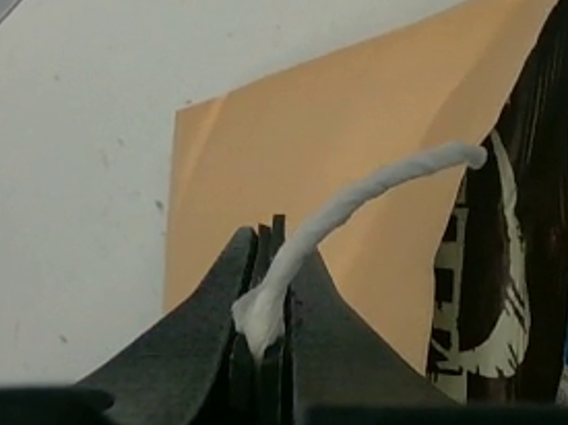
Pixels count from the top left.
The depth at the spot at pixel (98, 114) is 56.0 cm.
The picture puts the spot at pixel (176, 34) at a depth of 54.7 cm.
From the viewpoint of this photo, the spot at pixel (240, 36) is 52.9 cm away.
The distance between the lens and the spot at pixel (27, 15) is 59.8 cm.
